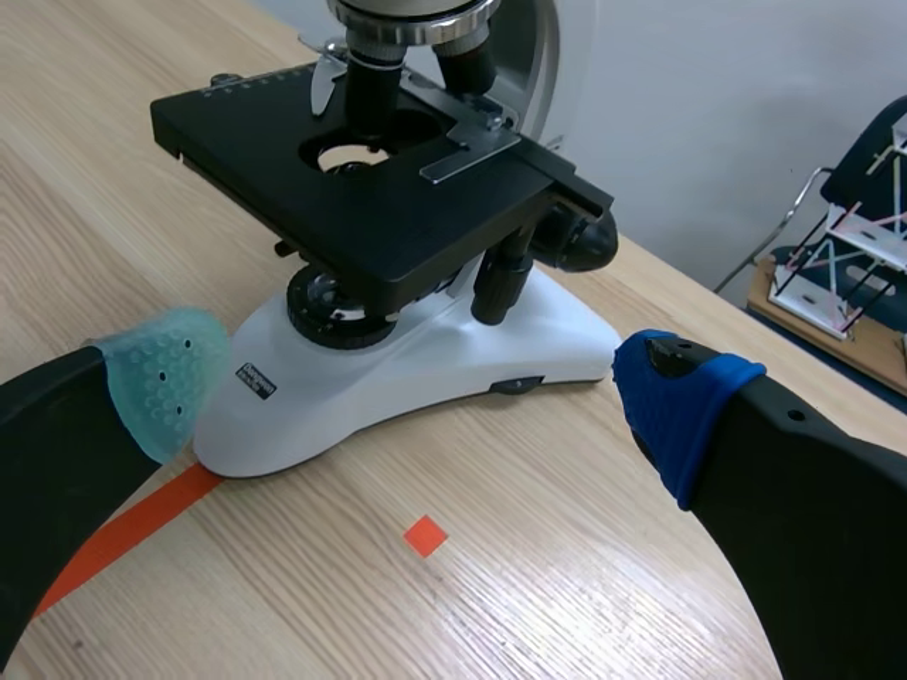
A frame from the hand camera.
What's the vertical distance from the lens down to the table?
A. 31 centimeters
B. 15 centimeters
A
